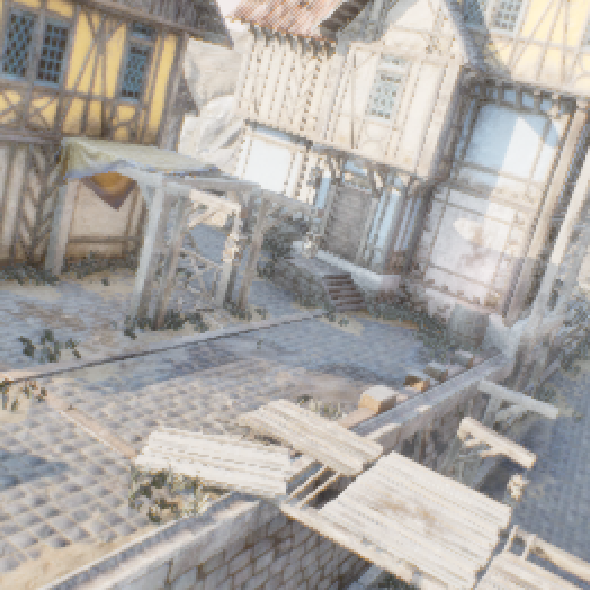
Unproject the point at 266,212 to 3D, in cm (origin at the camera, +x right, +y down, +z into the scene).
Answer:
(-61, -189, 1614)

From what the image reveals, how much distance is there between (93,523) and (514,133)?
14.9 meters

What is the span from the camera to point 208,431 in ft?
36.8

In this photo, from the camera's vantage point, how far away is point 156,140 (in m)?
17.7

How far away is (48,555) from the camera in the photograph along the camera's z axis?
7.78 meters

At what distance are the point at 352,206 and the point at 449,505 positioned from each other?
11.8 m

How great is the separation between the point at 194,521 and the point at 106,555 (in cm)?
130

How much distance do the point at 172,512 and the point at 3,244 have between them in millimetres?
8705

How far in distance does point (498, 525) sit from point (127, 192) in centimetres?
1138

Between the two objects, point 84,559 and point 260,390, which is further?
point 260,390

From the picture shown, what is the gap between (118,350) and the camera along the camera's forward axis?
13.1 meters

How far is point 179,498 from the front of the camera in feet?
30.6

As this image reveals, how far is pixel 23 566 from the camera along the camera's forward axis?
7.54 metres

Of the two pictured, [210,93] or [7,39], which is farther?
[210,93]

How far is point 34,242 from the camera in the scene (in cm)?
1594

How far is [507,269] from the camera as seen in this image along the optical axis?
19.2 m

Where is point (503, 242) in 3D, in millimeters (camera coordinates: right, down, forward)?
(5639, -1473, 19216)

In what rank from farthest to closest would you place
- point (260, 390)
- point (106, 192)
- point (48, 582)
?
point (106, 192) > point (260, 390) > point (48, 582)

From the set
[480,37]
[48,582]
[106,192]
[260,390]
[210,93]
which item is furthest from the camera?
[210,93]

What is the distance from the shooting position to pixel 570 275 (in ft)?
68.1

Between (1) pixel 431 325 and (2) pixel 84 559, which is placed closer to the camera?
(2) pixel 84 559

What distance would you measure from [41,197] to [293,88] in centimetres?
1026

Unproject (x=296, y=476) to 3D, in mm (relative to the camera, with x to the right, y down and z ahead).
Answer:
(33, 2523, 10280)
